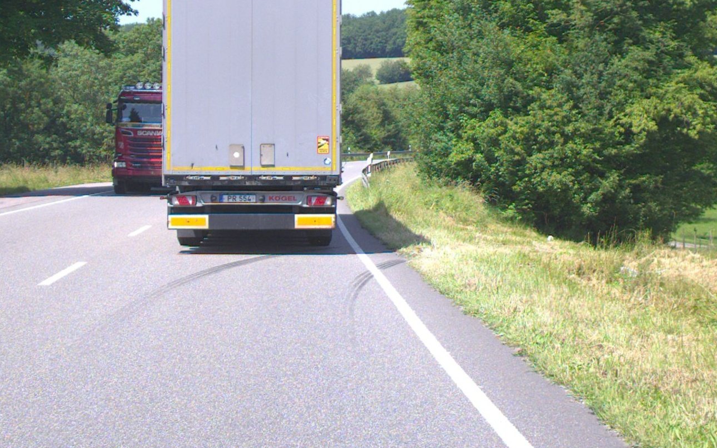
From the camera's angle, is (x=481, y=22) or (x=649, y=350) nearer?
(x=649, y=350)

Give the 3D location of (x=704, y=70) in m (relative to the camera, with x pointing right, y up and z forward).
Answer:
(9.43, 4.16, 52.27)

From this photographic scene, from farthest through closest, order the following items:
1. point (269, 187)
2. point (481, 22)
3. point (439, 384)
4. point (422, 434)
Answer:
point (481, 22) > point (269, 187) > point (439, 384) > point (422, 434)

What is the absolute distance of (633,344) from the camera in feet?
47.1

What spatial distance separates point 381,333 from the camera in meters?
15.5

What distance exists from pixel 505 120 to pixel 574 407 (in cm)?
4154

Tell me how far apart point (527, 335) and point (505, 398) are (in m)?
3.33

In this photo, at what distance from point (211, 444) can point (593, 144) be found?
42.9 meters

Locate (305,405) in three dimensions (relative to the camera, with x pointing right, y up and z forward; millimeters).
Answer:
(-310, -1057, 11185)

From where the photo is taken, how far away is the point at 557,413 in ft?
36.0

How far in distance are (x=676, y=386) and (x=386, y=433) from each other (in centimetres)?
247

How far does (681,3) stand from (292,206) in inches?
1200

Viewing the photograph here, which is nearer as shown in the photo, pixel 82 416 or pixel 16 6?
pixel 82 416

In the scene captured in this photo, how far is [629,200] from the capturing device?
172 feet

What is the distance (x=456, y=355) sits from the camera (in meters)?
14.0

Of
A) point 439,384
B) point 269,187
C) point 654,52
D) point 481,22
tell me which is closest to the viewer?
point 439,384

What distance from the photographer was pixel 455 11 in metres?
60.1

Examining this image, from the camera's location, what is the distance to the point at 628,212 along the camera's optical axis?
5341 centimetres

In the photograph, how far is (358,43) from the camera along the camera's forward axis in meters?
25.7

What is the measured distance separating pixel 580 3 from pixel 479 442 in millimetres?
45781

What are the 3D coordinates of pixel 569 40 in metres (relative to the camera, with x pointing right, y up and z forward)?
(5.92, 5.12, 53.74)

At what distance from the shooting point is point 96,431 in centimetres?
1005

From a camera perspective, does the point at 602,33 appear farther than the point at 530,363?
Yes
